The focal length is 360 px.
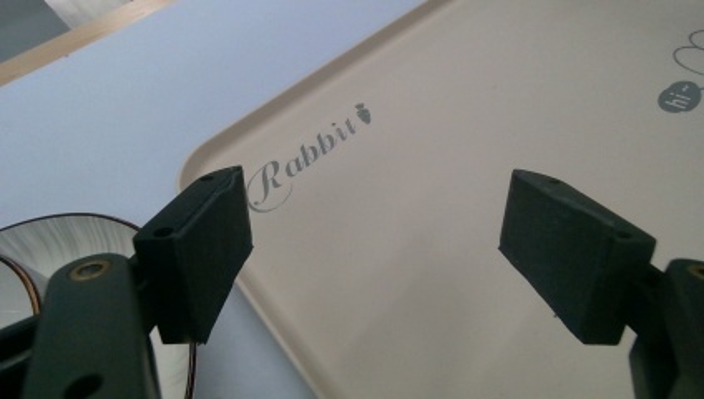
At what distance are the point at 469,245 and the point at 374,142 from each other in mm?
88

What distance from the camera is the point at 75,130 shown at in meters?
0.276

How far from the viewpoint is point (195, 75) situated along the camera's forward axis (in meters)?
0.297

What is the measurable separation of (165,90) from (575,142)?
299 millimetres

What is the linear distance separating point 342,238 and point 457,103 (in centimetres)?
12.1

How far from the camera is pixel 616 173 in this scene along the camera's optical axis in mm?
196

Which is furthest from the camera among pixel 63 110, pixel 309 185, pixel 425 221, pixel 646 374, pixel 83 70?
pixel 83 70

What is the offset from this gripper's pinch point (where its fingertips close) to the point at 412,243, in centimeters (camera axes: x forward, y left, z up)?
(8.1, -2.7, -2.7)

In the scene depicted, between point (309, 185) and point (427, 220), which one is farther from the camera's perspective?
point (309, 185)

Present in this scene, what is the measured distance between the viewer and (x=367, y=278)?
0.593 feet

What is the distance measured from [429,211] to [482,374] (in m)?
0.083

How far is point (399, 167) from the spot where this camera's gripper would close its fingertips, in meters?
0.112

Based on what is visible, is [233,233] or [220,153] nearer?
[233,233]

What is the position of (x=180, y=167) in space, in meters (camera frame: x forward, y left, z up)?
(0.220, 0.105, 0.020)

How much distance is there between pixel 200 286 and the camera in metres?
0.080

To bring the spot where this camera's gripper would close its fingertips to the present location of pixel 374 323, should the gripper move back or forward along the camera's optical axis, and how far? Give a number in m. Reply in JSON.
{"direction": "forward", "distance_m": 0.061}

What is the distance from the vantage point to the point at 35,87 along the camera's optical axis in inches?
12.39

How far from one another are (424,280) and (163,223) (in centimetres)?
13.0

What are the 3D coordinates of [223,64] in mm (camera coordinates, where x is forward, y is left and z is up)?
(301, 108, 114)

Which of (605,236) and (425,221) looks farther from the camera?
(425,221)

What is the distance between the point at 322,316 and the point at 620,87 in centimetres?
23.3

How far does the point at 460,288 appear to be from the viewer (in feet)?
0.567

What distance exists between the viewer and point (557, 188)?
3.59 inches

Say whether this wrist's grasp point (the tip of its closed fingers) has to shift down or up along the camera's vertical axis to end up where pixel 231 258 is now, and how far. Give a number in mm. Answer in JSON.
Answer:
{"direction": "down", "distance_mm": 20}

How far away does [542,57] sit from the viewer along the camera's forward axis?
253 millimetres

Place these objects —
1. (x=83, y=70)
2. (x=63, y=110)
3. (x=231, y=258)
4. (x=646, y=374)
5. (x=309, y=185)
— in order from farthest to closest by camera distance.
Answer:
(x=83, y=70) → (x=63, y=110) → (x=309, y=185) → (x=231, y=258) → (x=646, y=374)

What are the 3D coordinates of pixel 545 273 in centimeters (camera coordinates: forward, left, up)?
(9.0, -4.9, -1.9)
